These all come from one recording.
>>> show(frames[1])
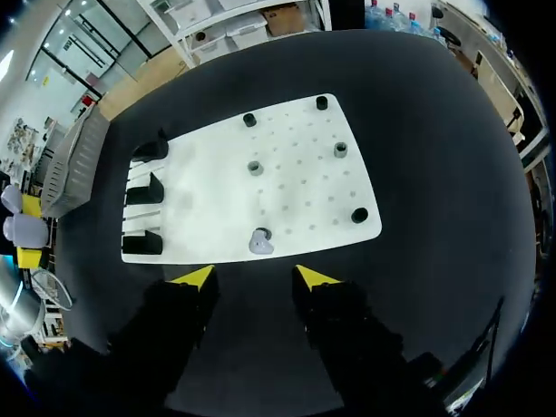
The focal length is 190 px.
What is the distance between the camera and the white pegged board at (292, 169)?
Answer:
17.1 centimeters
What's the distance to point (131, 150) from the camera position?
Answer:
24.4 centimeters
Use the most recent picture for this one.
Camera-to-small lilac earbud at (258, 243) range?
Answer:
12.9 centimeters
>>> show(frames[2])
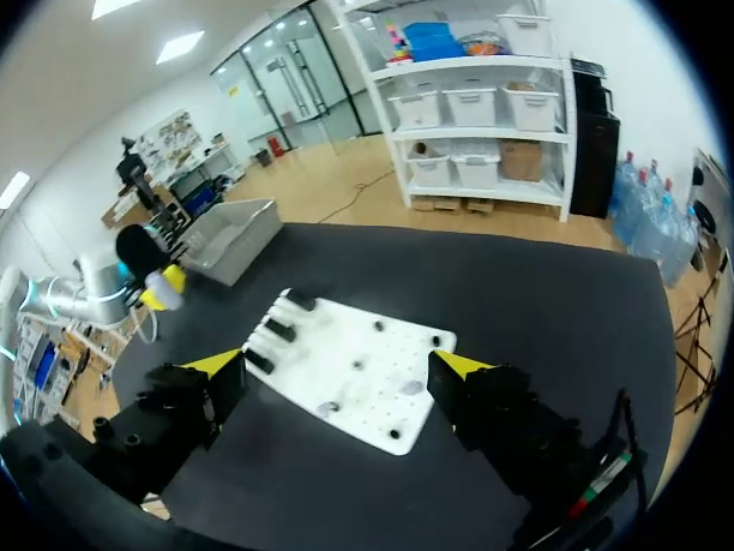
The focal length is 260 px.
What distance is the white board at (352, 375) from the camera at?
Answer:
30.0 centimeters
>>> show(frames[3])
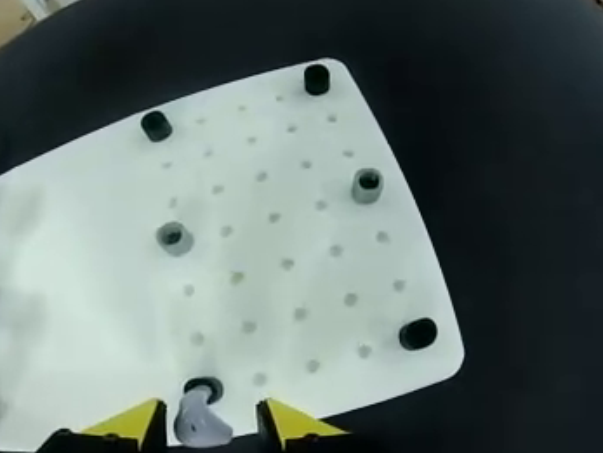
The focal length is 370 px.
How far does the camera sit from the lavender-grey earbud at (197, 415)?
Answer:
8.5 centimeters
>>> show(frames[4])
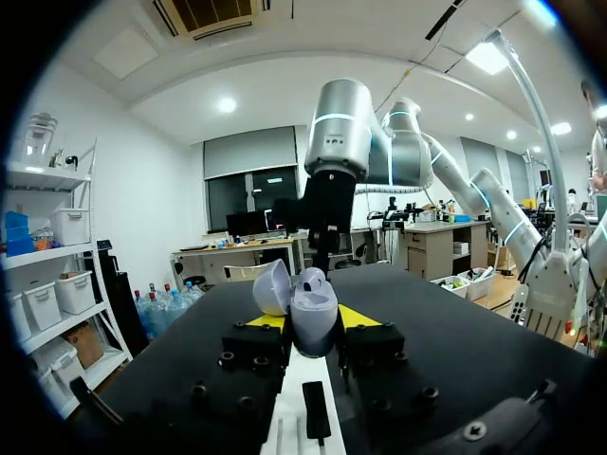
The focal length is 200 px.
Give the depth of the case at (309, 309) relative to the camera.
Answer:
9.5 centimeters
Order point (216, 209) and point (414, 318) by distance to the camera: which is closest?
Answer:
Point (414, 318)
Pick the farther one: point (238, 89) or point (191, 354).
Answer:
Point (238, 89)
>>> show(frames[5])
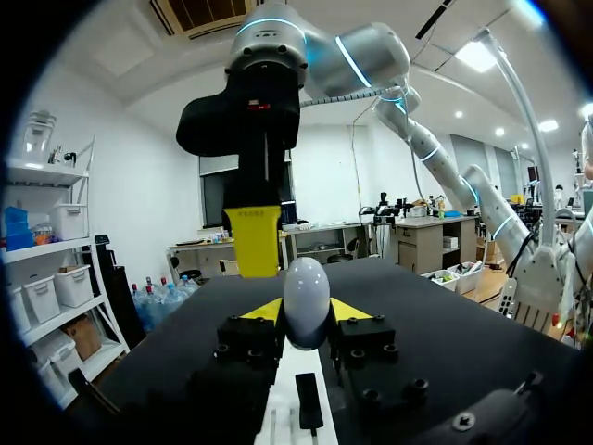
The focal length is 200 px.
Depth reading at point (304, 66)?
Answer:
15.6 centimeters
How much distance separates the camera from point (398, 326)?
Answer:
27.7 centimeters
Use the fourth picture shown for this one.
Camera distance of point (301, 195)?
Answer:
293.2 centimeters
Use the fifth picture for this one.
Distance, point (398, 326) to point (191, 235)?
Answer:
317.7 centimeters
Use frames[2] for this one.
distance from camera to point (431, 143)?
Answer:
139.9 centimeters
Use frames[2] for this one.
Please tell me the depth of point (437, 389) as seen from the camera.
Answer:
9.7 centimeters
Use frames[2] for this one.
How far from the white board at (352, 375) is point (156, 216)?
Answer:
252.4 centimeters
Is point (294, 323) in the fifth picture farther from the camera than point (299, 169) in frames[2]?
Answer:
No
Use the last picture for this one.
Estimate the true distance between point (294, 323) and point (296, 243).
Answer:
269.5 centimeters
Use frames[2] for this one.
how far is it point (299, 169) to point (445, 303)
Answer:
329.3 centimeters
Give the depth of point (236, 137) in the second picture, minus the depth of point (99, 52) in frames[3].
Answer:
367.3 centimeters
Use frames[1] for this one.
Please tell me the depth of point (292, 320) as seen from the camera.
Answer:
14.5 centimeters
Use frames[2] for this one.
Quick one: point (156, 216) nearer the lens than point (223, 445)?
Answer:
No
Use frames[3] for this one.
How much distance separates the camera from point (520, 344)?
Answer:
13.2 centimeters
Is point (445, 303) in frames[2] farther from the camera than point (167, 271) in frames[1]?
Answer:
Yes
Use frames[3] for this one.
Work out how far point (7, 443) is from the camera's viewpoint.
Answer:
10.9 centimeters
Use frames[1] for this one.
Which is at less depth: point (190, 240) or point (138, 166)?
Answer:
Point (190, 240)
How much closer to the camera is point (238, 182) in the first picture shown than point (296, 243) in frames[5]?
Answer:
259.1 centimeters
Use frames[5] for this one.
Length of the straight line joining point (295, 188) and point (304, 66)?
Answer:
274.8 centimeters
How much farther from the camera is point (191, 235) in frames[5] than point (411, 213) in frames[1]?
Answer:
260.7 centimeters
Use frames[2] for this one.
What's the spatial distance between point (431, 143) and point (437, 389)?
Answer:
161.0 centimeters
